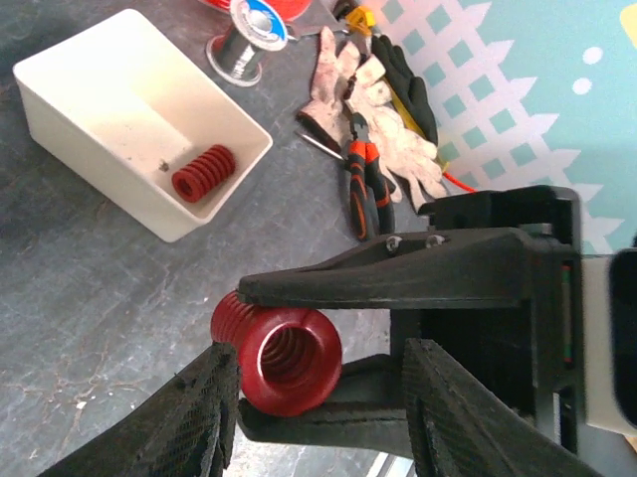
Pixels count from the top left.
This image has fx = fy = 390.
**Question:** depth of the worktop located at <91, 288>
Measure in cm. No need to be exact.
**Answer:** 27cm

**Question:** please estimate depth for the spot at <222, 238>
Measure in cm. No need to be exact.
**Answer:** 35cm

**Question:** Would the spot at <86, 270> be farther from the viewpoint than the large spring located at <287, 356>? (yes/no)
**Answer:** yes

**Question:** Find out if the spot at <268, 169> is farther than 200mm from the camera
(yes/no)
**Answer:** yes

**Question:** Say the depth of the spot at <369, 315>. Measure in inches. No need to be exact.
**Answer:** 16in

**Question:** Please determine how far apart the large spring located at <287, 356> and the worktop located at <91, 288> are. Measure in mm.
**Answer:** 227mm

